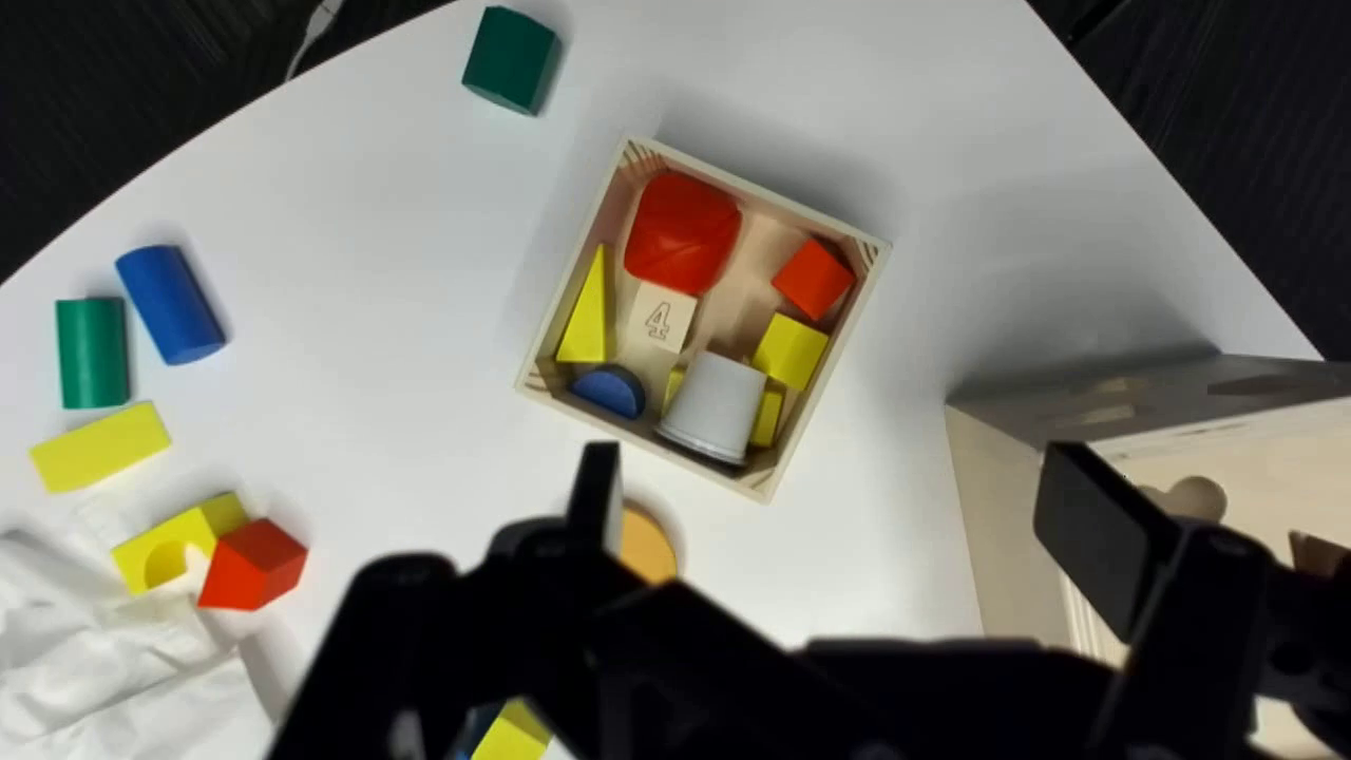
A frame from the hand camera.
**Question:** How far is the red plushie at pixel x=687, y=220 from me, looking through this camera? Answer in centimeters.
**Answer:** 36.6 centimeters

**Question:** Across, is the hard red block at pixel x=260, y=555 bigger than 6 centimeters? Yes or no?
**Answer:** no

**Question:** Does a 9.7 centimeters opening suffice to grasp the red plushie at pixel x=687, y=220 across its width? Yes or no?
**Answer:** yes

